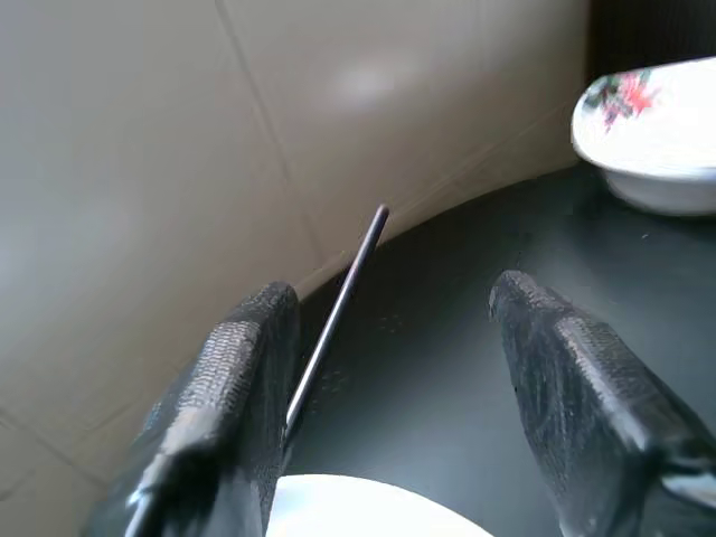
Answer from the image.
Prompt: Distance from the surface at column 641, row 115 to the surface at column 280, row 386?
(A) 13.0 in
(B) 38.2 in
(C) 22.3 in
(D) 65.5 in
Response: (A)

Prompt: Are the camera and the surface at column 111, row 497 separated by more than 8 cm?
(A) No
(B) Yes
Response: (A)

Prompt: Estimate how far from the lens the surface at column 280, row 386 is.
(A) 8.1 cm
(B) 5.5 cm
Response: (A)

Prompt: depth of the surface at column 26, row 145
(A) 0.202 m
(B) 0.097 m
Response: (A)

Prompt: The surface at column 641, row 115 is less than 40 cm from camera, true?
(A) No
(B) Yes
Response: (B)

